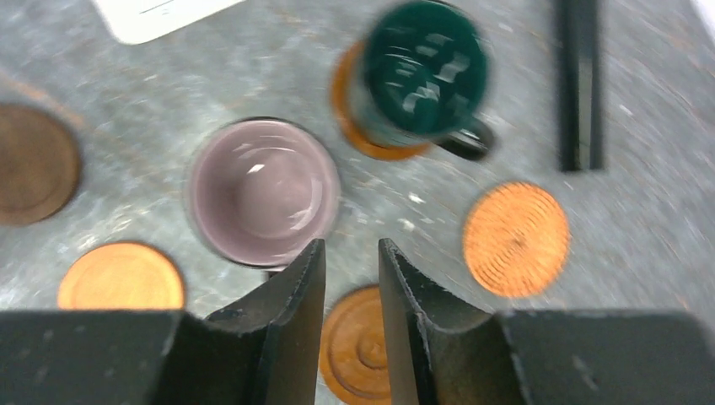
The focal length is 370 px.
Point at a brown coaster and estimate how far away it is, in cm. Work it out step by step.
Position in the image: (517, 236)
Edges: (516, 182), (516, 296)
Size in pixels = 296 − 182 = 114 px
True size ≈ 10.7 cm
Distance from the camera = focal length × true size ÷ size in pixels = 370 × 10.7 ÷ 114 = 34.7 cm
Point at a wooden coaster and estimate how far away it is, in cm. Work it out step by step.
Position in the image: (40, 164)
Edges: (40, 111), (40, 219)
Size in pixels = 219 − 111 = 108 px
True size ≈ 8.1 cm
Distance from the camera = focal length × true size ÷ size in pixels = 370 × 8.1 ÷ 108 = 27.8 cm
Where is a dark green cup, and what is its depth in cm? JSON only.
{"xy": [421, 69], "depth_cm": 28.3}
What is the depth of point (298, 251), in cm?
22.7
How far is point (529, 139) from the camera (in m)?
0.341
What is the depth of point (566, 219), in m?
0.349
